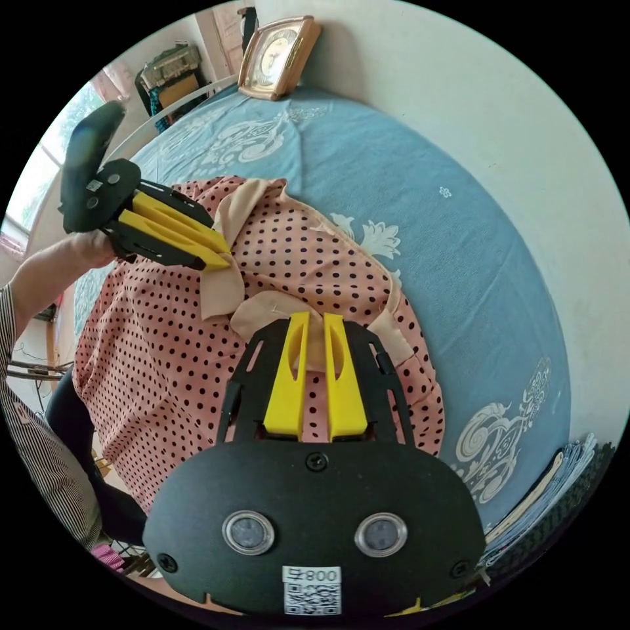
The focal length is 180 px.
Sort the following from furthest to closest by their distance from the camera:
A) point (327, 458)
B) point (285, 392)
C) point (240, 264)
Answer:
point (240, 264)
point (285, 392)
point (327, 458)

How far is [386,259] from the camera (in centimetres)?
18.8

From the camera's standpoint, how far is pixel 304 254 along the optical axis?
18.8cm

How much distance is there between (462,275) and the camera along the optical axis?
179 millimetres

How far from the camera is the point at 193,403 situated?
0.16 metres

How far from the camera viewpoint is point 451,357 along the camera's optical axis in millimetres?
170

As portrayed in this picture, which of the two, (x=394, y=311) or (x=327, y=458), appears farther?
(x=394, y=311)

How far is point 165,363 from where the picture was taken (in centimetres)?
16.4

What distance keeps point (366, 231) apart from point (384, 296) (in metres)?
0.08

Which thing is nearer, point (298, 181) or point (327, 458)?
point (327, 458)

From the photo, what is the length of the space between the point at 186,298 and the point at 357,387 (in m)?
0.21

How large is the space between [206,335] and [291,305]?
10.1 cm

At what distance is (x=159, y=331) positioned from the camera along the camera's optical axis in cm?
17.1

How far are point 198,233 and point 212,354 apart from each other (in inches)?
4.82

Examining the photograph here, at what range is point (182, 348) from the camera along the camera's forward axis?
0.560ft

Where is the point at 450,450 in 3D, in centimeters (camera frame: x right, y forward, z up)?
(16.2, 15.2, -15.8)

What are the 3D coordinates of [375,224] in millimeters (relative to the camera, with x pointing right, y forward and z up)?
(69, 195, 113)

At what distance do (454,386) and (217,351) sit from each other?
0.865ft

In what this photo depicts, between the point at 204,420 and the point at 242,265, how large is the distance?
0.18 meters

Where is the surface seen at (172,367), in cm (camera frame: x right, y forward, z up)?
(-16.3, 16.4, -5.3)

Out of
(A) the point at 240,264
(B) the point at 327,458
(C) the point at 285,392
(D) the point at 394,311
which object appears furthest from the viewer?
(A) the point at 240,264

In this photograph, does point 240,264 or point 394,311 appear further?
point 240,264

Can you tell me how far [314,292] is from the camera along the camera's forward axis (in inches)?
6.92
